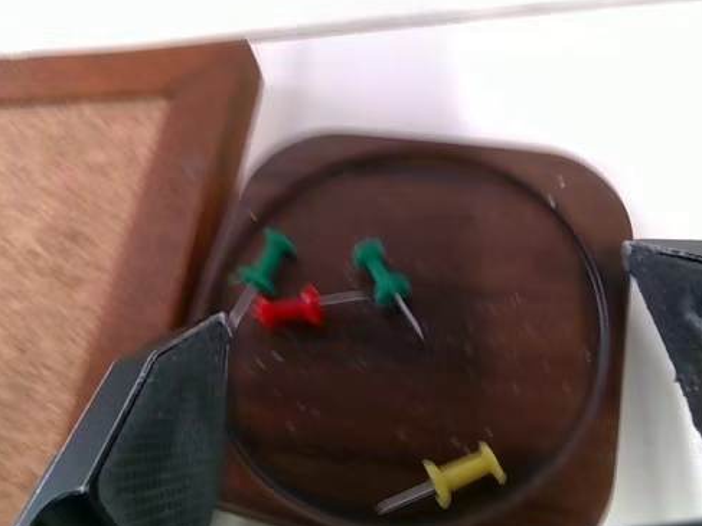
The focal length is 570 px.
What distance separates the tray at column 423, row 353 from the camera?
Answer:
12.0 cm or so.
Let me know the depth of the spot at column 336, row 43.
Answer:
About 16.7 cm.
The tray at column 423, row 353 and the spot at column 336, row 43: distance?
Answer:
It comes to 9.7 cm.
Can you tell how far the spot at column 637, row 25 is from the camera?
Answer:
15.7 cm from the camera.
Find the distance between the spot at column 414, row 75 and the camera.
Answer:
Its depth is about 15.8 cm.
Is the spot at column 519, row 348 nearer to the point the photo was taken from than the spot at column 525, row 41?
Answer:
Yes.
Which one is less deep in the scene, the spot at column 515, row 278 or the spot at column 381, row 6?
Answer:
Should be the spot at column 515, row 278.
